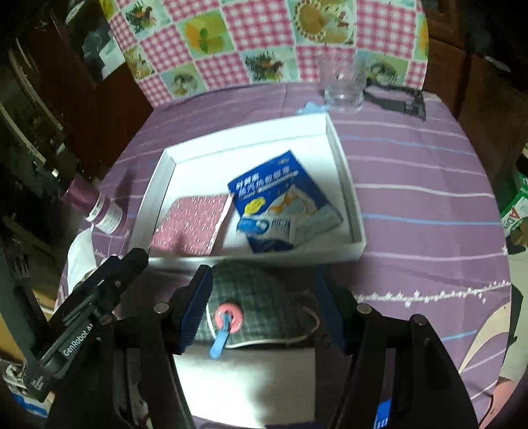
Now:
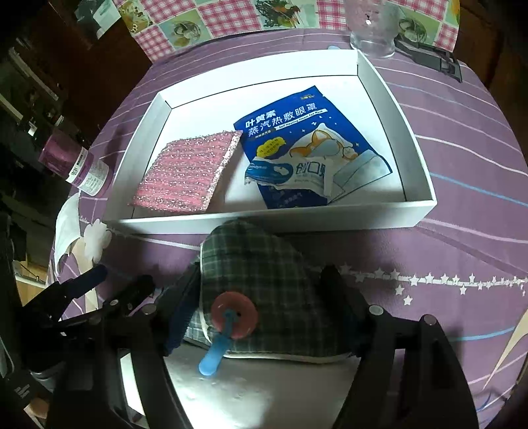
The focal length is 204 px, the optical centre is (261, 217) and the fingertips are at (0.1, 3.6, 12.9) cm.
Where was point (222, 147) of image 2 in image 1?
[220, 207]
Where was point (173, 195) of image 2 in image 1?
[185, 242]
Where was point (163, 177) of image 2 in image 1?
[176, 227]
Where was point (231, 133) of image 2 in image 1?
[226, 195]
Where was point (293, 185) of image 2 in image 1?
[269, 236]
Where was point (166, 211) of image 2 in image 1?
[180, 253]
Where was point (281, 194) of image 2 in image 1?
[262, 242]
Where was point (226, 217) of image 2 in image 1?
[224, 259]
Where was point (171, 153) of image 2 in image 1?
[180, 208]
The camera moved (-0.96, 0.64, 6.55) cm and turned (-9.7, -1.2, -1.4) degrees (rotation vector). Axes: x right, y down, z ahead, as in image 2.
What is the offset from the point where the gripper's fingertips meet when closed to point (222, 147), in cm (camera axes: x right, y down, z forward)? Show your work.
Match in image 1: (220, 207)
Lens distortion: too large to triangulate
Depth ≈ 15.1 cm
Right of the camera ≈ -3.1 cm
Down from the camera ≈ -5.5 cm
Offset = (right, down, depth) − fingertips = (-3.1, -5.5, 15.1) − (0.1, 3.6, 12.9) = (-3.2, -9.1, 2.2) cm
Between the fingers? no
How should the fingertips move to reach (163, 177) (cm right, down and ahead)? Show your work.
Match in image 1: (176, 227)
Lens distortion: too large to triangulate
Depth ≈ 16.0 cm
Right of the camera ≈ -8.6 cm
Down from the camera ≈ -3.5 cm
Offset = (right, down, depth) − fingertips = (-8.6, -3.5, 16.0) − (0.1, 3.6, 12.9) = (-8.7, -7.1, 3.1) cm
Between the fingers? no
